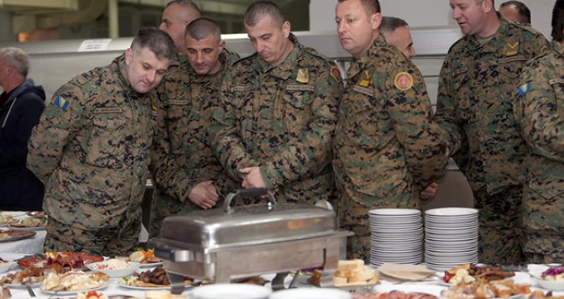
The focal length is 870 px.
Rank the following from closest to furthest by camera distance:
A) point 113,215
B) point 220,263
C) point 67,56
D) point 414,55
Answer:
point 220,263, point 113,215, point 414,55, point 67,56

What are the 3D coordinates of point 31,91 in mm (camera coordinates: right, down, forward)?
(-1656, -381, 5746)

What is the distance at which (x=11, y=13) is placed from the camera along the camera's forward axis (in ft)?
24.4

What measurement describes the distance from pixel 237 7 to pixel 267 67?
3.03 m

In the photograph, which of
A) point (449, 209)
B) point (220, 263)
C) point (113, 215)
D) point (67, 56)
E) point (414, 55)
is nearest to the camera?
point (220, 263)

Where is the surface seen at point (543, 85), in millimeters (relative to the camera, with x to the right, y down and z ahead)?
(1011, -250, 3369)

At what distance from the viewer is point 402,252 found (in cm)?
305

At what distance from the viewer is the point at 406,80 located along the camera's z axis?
3.76 m

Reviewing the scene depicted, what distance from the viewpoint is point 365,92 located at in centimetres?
383

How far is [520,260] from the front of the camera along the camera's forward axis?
4.19m

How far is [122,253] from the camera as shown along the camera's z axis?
13.5ft

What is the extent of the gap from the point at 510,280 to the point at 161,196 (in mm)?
2529

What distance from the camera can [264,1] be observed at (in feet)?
13.4

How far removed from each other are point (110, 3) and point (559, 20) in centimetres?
468

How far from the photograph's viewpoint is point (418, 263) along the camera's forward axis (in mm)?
3107

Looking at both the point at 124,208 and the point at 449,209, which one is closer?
the point at 449,209

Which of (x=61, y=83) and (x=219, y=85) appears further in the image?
(x=61, y=83)

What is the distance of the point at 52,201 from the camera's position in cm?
392

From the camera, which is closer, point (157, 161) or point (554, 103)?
point (554, 103)

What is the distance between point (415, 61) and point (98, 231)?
2.51 metres

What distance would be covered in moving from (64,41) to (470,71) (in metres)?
3.40

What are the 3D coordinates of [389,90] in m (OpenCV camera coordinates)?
(0.46, -0.25, 3.77)

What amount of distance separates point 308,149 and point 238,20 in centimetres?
333
